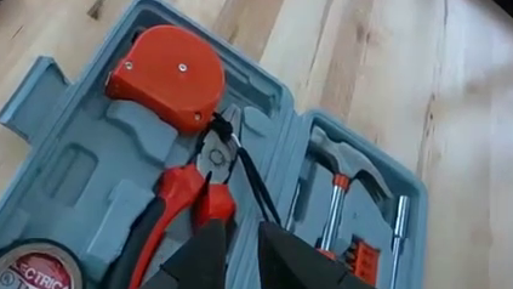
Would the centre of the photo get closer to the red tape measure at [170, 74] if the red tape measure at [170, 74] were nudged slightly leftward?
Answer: No
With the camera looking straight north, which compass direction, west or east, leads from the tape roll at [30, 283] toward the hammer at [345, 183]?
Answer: East
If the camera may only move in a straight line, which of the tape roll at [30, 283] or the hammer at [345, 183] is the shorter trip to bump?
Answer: The tape roll
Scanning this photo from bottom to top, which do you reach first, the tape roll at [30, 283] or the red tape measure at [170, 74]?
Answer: The tape roll
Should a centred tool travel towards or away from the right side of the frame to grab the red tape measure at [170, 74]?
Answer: Away from
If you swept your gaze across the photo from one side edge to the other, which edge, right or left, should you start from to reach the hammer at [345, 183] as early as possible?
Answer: Right
